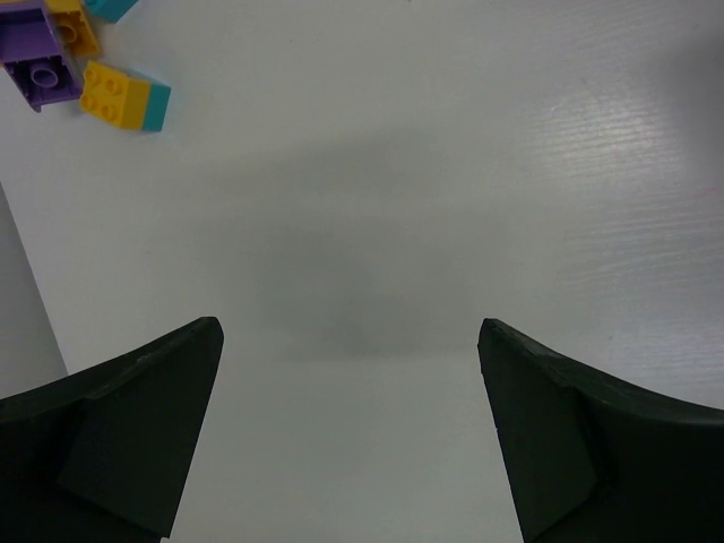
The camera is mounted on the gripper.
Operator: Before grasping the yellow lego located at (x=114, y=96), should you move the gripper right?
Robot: no
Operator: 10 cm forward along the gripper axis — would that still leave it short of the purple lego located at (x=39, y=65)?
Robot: yes
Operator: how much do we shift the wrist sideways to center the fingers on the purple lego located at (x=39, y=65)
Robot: left 18.5 cm
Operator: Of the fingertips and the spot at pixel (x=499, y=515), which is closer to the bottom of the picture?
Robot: the spot at pixel (x=499, y=515)
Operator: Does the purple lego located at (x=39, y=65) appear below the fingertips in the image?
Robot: no
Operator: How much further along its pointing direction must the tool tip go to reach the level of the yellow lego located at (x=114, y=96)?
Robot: 17.5 cm
